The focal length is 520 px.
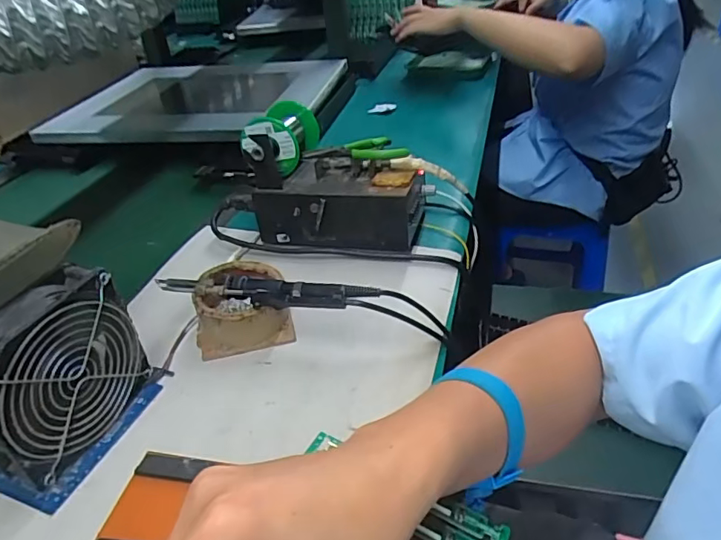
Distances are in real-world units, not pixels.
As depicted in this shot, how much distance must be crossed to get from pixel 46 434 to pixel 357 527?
27.1cm

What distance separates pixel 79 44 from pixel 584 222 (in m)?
1.006

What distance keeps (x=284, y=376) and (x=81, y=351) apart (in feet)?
0.521

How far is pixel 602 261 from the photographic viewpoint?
1283mm

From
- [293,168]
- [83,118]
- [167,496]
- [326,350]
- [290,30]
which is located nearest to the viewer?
[167,496]

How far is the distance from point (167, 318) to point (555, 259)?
133.9 centimetres

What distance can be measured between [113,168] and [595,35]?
0.787m

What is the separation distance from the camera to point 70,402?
1.230 feet

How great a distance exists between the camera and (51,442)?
367mm

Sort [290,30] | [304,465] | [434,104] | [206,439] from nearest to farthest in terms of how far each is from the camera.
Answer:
[304,465] → [206,439] → [434,104] → [290,30]

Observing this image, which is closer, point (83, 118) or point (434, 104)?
point (83, 118)

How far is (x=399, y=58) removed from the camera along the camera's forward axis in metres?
1.104

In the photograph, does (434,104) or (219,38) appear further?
(219,38)

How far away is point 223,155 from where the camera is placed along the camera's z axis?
0.826 metres

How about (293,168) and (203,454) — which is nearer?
(203,454)

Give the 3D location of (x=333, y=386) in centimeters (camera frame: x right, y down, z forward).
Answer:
(-2.2, 9.8, 43.4)

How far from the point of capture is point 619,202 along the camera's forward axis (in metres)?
1.099

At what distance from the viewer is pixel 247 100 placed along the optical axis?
1137 mm

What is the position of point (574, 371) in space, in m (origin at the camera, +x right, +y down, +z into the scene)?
(0.140, 0.066, 0.338)

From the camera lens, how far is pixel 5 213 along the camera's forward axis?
0.820 m

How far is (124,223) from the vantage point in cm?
70.4

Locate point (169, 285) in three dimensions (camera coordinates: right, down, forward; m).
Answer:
(-0.178, 0.014, 0.482)

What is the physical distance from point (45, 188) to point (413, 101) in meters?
0.647
